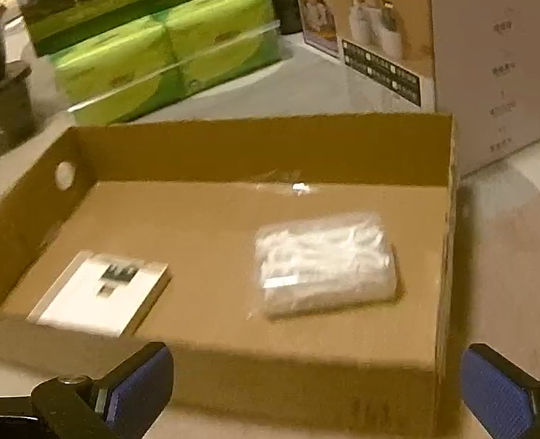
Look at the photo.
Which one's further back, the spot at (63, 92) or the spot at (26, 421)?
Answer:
The spot at (63, 92).
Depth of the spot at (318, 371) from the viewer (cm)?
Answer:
22.6 centimetres.
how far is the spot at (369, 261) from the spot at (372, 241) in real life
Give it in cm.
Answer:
1.6 centimetres.
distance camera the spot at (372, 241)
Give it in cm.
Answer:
32.6 centimetres.
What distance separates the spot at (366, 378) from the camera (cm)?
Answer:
22.0 centimetres.
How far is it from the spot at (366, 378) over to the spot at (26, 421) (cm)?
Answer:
16.2 centimetres.
